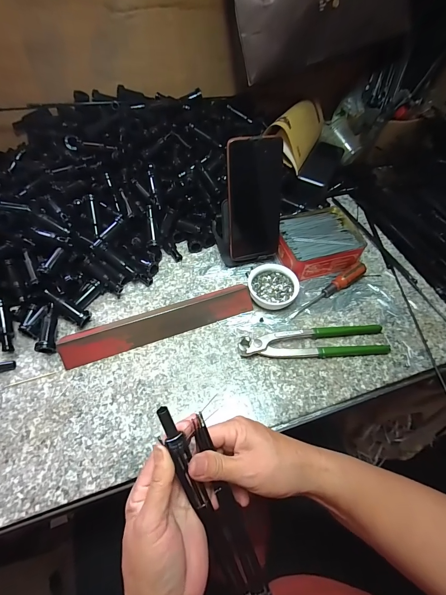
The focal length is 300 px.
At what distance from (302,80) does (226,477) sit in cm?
79.7

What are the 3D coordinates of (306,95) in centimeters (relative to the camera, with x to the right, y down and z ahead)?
(19.2, -46.6, 68.1)

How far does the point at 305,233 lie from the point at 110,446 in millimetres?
404

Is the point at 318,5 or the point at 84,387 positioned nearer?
the point at 84,387

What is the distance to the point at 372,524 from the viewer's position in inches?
10.20

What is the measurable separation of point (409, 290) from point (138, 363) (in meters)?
0.422

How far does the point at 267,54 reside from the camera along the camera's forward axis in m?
0.477

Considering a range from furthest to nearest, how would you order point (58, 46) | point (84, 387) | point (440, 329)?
point (58, 46), point (440, 329), point (84, 387)

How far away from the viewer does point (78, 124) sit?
0.501m

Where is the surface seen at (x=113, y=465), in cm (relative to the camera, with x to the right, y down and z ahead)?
(-11.8, 18.1, 32.0)

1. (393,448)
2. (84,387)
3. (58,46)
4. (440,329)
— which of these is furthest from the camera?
(393,448)

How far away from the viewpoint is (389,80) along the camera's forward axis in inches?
23.02

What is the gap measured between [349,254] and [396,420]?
0.615 meters

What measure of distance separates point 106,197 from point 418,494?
537 mm

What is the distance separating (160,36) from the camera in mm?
505

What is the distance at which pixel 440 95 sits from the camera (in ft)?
2.165

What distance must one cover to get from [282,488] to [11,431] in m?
0.305

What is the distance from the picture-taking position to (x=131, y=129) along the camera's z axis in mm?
501

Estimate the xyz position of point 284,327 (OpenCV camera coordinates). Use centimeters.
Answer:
(8.7, 4.3, 42.1)

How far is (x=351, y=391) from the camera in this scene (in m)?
0.372

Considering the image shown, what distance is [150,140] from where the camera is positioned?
507 millimetres

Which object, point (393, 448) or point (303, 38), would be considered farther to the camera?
point (393, 448)
